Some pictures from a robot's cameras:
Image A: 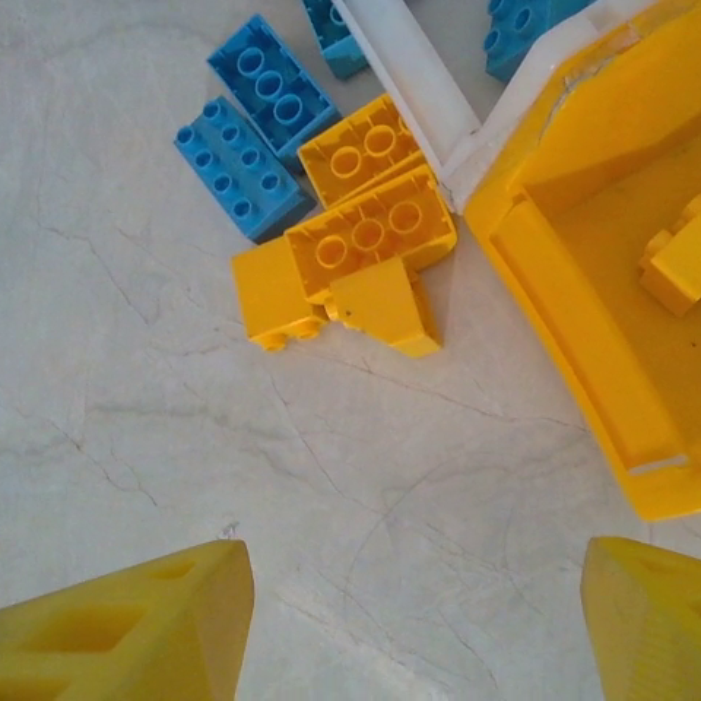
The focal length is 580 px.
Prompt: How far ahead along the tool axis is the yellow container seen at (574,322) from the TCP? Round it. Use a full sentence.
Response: For the fingertips to be even with the yellow container seen at (574,322), the arm must advance 4 inches.

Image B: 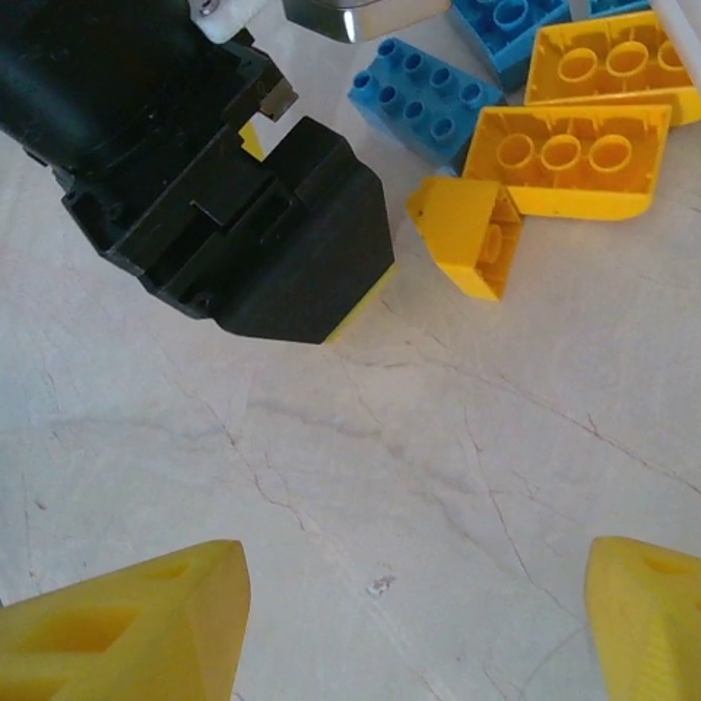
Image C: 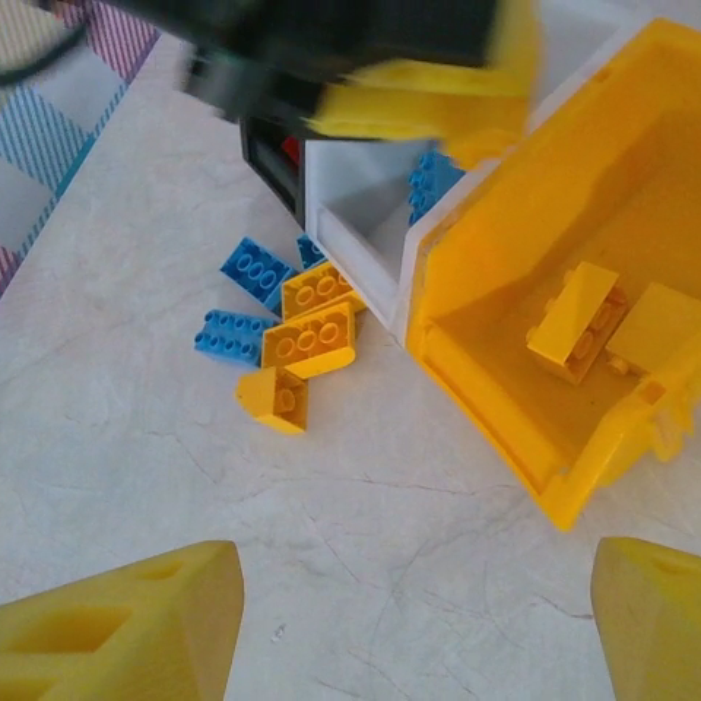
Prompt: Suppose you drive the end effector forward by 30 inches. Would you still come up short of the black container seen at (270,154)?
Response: No.

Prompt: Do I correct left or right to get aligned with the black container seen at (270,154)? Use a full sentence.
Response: Relative to the end effector, the black container seen at (270,154) falls on the left.

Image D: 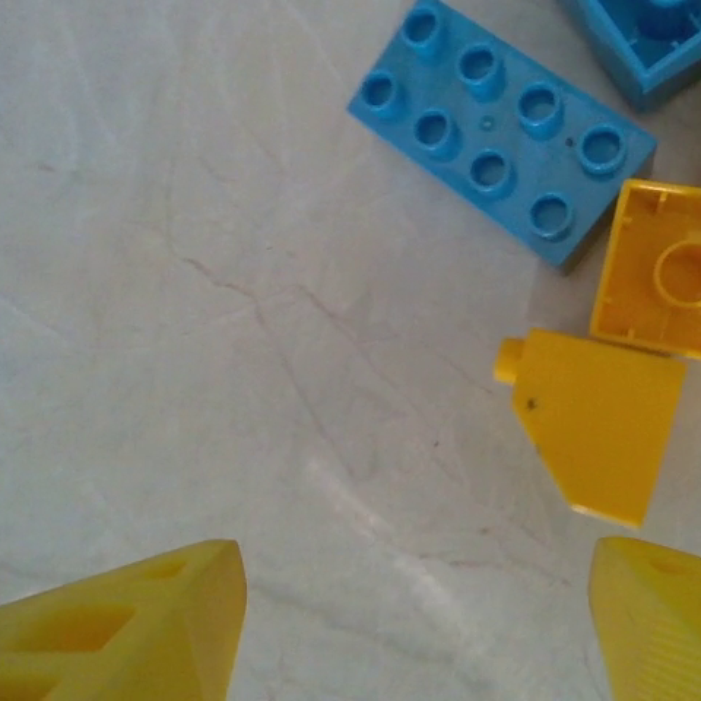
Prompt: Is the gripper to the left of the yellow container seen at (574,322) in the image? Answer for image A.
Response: Yes.

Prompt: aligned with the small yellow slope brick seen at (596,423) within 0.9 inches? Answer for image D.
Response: No.

